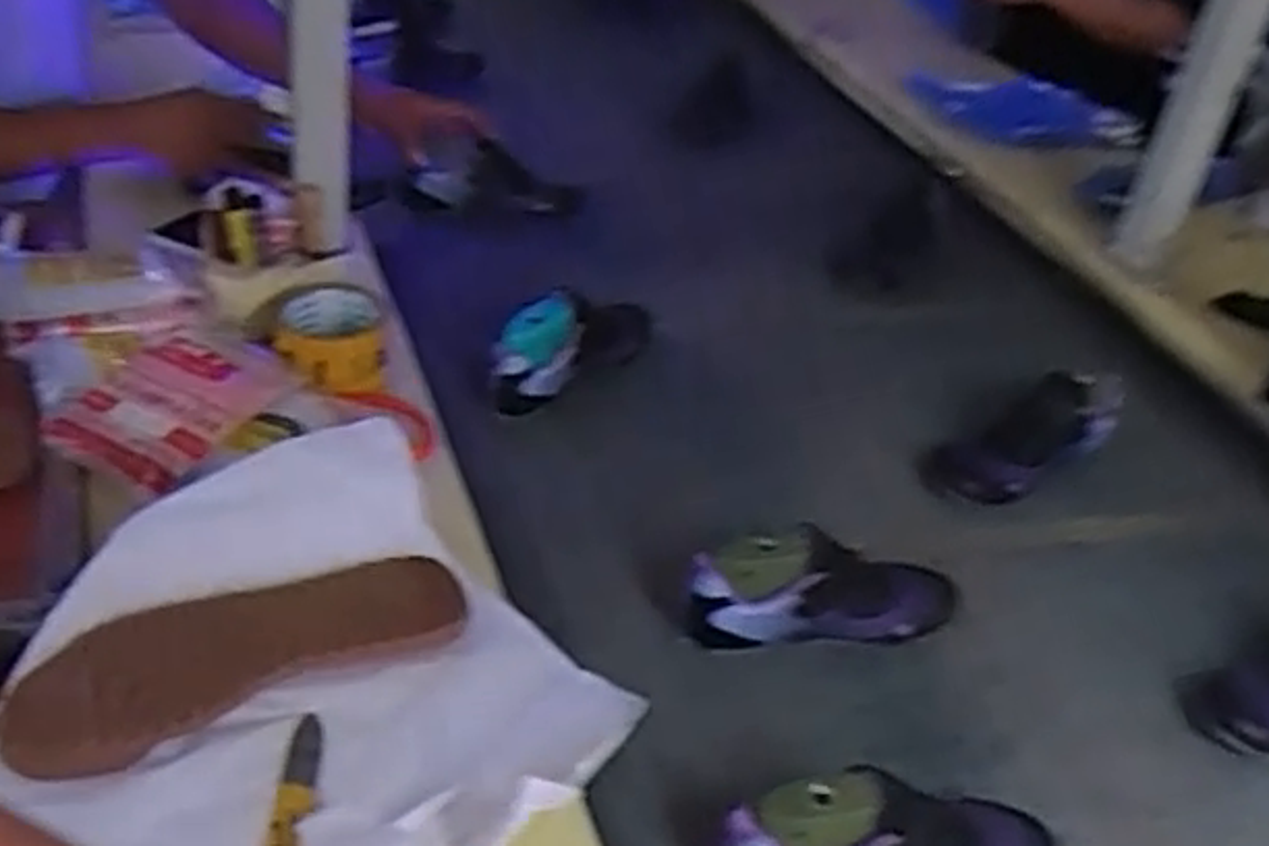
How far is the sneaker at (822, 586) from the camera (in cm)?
94.7
